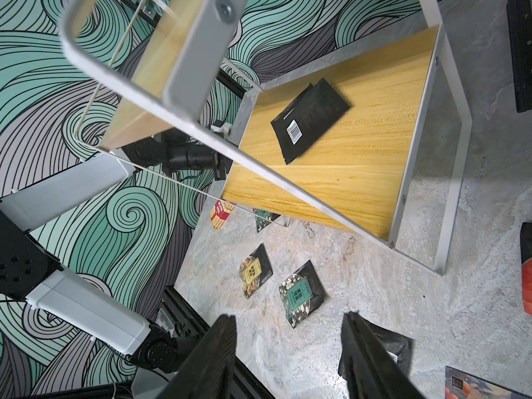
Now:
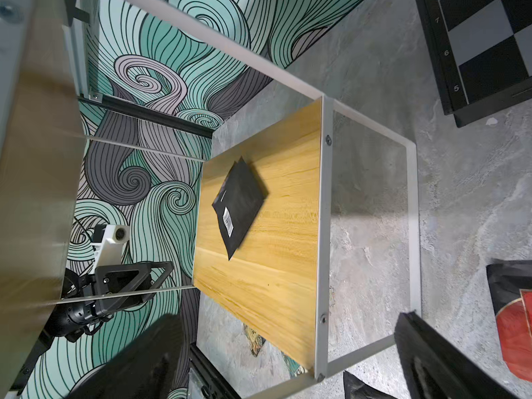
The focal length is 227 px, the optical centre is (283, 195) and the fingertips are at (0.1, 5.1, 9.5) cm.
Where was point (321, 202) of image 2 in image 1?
[422, 105]
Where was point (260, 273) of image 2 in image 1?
[327, 171]
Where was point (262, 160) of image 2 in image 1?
[349, 81]
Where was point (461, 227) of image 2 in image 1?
[502, 193]
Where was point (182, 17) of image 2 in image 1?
out of view
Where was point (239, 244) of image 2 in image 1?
[302, 152]
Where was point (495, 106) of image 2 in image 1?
out of view
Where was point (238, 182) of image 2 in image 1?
[315, 97]
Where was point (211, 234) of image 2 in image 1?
[262, 151]
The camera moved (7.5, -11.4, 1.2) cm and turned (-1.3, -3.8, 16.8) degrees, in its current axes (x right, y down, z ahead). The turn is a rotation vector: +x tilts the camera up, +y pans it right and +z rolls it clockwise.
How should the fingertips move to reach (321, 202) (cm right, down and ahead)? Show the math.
Match in image 1: (422, 105)
Lens distortion: small
Corrected for the turn = (422, 105) rotated by (1.3, 3.8, -16.8) degrees = (410, 55)
Shift in y = 55 - 202 = -147 px
Pixels from centre = 55 - 195 = -140 px
Depth = (focal length * move down - pixels from centre * move ahead) / shift = (227 * (-11.4) - (-140) * 1.2) / (-147) = (-2587.8 - (-168)) / (-147) = -2419.8 / (-147) = 16.5 cm
Right of the camera = (x - centre x) * depth / focal length = (321 - 283) * 16.5 / 227 = 2.8 cm
Down from the camera = (y - centre y) * depth / focal length = (202 - 195) * 16.5 / 227 = 0.5 cm
Offset = (right, down, depth) - fingertips = (2.8, 0.5, 16.5) - (0.1, 5.1, 9.5) = (2.7, -4.6, 7.0) cm
Between the fingers? no
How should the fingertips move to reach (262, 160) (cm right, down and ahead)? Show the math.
Match in image 1: (349, 81)
Lens distortion: small
Corrected for the turn = (349, 81) rotated by (1.3, 3.8, -16.8) degrees = (328, 56)
Shift in y = 56 - 160 = -104 px
Pixels from centre = 56 - 195 = -139 px
Depth = (focal length * move down - pixels from centre * move ahead) / shift = (227 * (-11.4) - (-139) * 1.2) / (-104) = (-2587.8 - (-166.8)) / (-104) = -2421 / (-104) = 23.3 cm
Right of the camera ≈ -2.1 cm
Down from the camera ≈ -3.4 cm
Offset = (right, down, depth) - fingertips = (-2.1, -3.4, 23.3) - (0.1, 5.1, 9.5) = (-2.2, -8.5, 13.8) cm
Between the fingers? no
